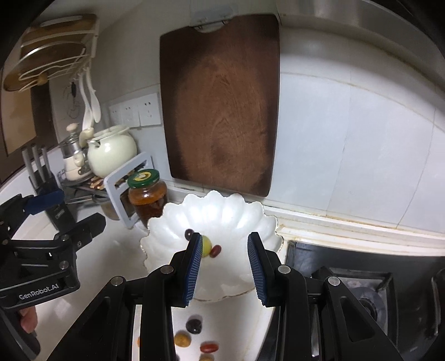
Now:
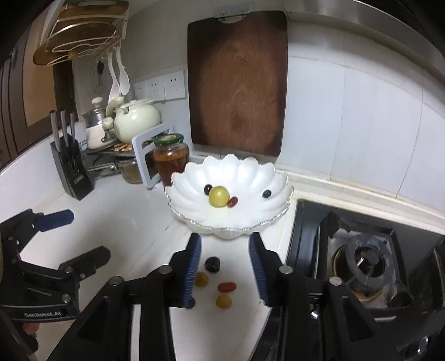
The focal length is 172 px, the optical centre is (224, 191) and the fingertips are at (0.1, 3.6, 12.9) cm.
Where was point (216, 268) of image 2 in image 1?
[197, 331]
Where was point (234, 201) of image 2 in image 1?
[217, 250]
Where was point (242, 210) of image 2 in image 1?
[225, 260]
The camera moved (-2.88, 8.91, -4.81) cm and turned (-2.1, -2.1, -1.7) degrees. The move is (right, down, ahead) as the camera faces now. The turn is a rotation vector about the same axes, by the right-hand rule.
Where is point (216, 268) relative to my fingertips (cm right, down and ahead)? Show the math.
Match in image 1: (197, 331)
Lens distortion: too large to triangulate
Estimated depth ≈ 26.1 cm
Right of the camera ≈ -1.4 cm
Down from the camera ≈ 12.7 cm
Offset = (right, down, depth) − fingertips = (-1.4, 12.7, 26.1) − (0.1, 3.6, 12.9) = (-1.5, 9.1, 13.2) cm
If I closed now, would that point be between the fingertips? no
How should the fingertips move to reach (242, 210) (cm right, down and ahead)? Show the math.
Match in image 1: (225, 260)
Lens distortion: too large to triangulate
Estimated depth ≈ 39.2 cm
Right of the camera ≈ 3.9 cm
Down from the camera ≈ 4.4 cm
Offset = (right, down, depth) − fingertips = (3.9, 4.4, 39.2) − (0.1, 3.6, 12.9) = (3.8, 0.8, 26.3) cm
If I closed now, would that point be between the fingertips? no
